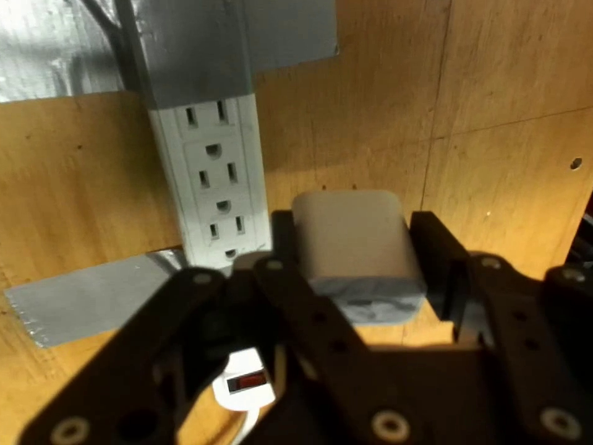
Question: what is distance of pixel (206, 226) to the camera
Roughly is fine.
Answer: Maybe 21 centimetres.

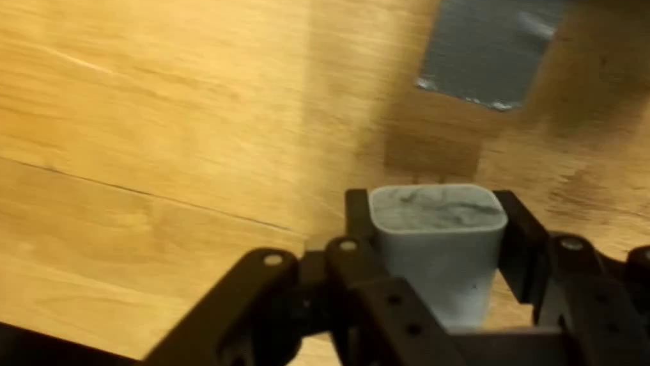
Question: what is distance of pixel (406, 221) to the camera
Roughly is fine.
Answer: Maybe 15 centimetres.

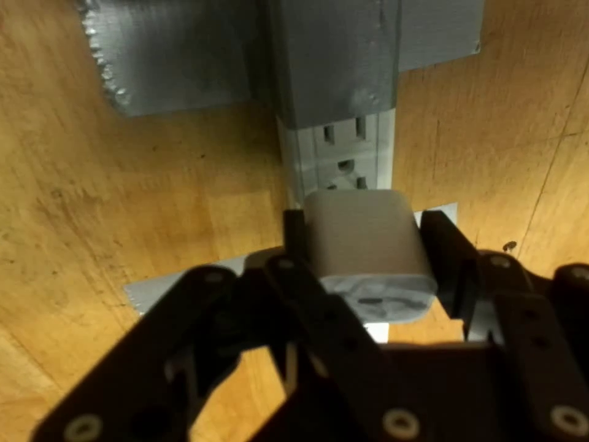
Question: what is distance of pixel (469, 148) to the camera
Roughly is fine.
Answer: Maybe 23 centimetres.

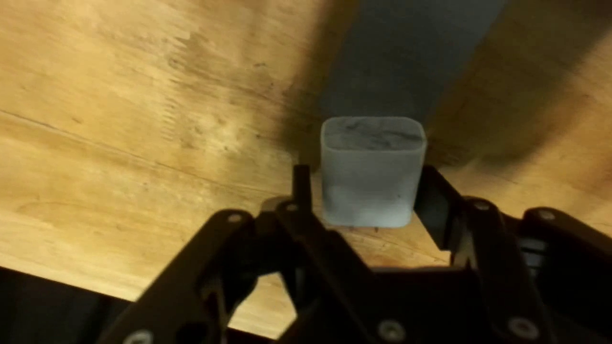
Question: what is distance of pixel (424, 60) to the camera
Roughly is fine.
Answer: Maybe 14 centimetres.

